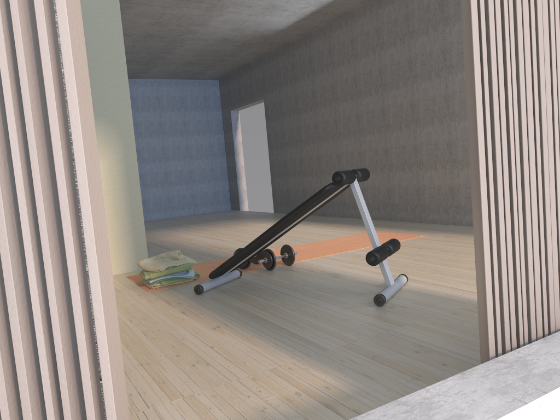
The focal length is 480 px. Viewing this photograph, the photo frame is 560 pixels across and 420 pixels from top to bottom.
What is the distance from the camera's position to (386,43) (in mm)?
5906

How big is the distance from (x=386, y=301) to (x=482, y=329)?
137cm

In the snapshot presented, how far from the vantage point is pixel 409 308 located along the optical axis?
255 centimetres

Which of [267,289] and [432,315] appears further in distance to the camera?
[267,289]

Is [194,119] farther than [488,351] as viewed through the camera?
Yes

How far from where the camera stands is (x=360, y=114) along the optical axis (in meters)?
6.49

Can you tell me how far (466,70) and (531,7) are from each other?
0.91ft

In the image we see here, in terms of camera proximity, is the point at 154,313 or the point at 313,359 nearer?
the point at 313,359

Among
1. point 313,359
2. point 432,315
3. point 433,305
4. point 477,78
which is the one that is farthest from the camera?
point 433,305

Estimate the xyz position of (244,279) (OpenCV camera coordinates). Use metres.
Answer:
(-0.26, 0.51, 3.58)

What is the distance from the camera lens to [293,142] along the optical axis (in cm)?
799

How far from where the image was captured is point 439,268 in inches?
134

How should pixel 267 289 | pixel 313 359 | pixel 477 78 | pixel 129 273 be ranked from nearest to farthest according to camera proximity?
pixel 477 78 → pixel 313 359 → pixel 267 289 → pixel 129 273

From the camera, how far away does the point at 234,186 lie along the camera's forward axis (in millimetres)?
10186

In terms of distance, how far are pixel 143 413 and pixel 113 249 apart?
108 inches

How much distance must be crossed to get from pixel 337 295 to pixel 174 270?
1.29 m

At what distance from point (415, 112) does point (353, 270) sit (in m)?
2.80

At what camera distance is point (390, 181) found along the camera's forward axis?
20.1ft

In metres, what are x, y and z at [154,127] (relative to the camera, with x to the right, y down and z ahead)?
(-2.49, -1.63, 9.61)

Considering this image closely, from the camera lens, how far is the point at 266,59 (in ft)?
27.7

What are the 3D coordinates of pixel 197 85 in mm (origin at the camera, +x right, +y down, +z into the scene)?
(-1703, -2575, 10036)

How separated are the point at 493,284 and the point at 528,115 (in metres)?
0.47

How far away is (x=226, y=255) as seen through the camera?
4.73 m
